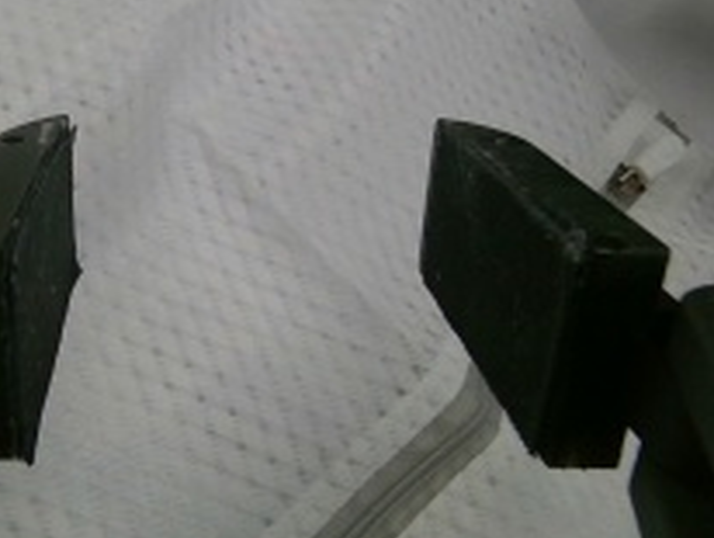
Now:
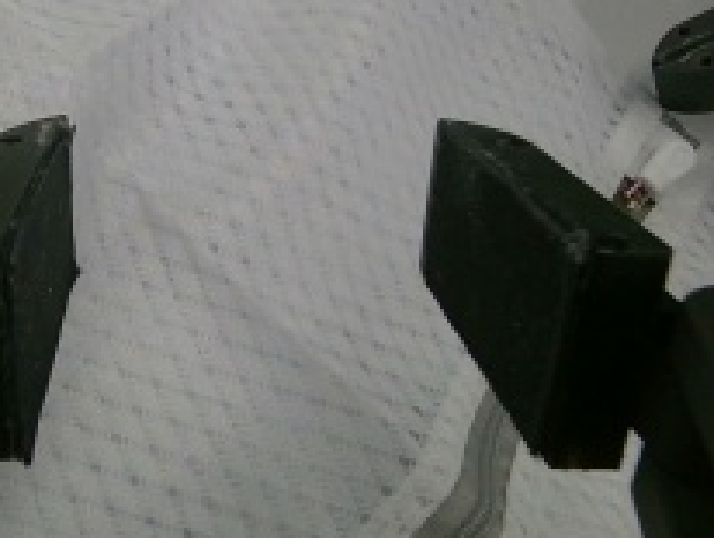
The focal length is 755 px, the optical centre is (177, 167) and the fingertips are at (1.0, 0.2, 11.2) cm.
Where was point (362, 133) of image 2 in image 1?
[391, 100]
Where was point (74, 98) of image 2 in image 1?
[152, 49]
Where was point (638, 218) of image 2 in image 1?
[630, 206]
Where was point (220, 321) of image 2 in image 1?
[264, 244]
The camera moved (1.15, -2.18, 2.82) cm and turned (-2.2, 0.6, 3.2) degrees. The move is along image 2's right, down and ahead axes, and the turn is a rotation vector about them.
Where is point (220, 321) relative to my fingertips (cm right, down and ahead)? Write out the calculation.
Same point in image 1: (264, 244)
Lens distortion: small
Without the rotation = (264, 244) rotated by (2.2, -0.6, -3.2) degrees = (259, 210)
Parallax in y = 210 − 321 = -111 px
Pixels from centre = 210 − 167 = 43 px
Depth = (focal length × move down − pixels from centre × move ahead) / parallax = (755 × (-2.18) − 43 × 2.82) / (-111) = (-1645.9 − 121.26) / (-111) = -1767.16 / (-111) = 15.9 cm
Right of the camera = (x − centre x) × depth / focal length = (220 − 177) × 15.9 / 755 = 0.9 cm
Down from the camera = (y − centre y) × depth / focal length = (321 − 167) × 15.9 / 755 = 3.2 cm
From the fingertips = (right, down, depth) − fingertips = (0.9, 3.2, 15.9) − (1.0, 0.2, 11.2) = (-0.1, 3.0, 4.7) cm
Would the fingertips close on that exact spot? no
